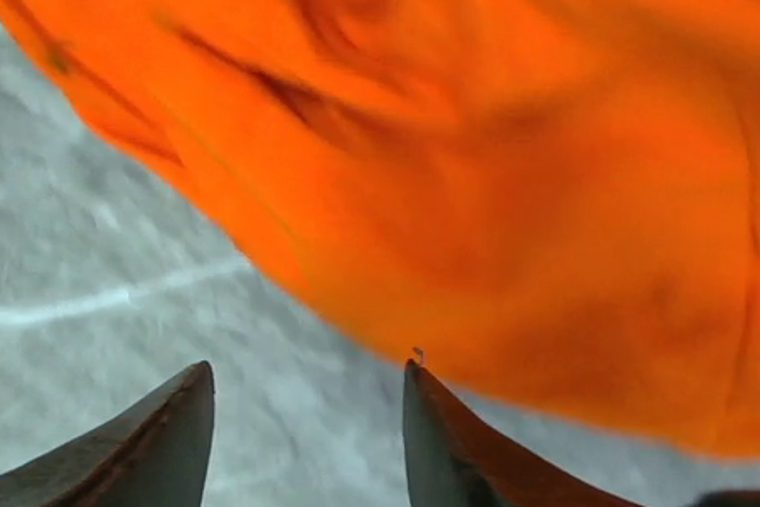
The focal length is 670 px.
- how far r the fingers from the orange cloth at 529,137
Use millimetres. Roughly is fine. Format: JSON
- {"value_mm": 80}
